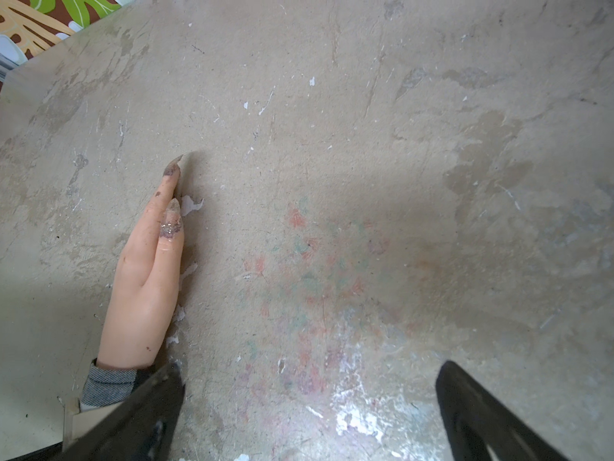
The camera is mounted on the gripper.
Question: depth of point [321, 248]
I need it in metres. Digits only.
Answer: 0.201

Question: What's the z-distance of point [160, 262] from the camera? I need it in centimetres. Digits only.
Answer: 21.2

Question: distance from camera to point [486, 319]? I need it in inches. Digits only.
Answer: 6.0

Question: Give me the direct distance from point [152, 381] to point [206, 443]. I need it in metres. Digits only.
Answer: 0.171

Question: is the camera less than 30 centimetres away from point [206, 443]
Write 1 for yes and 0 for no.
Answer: 1

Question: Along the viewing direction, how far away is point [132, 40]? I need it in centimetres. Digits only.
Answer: 37.4

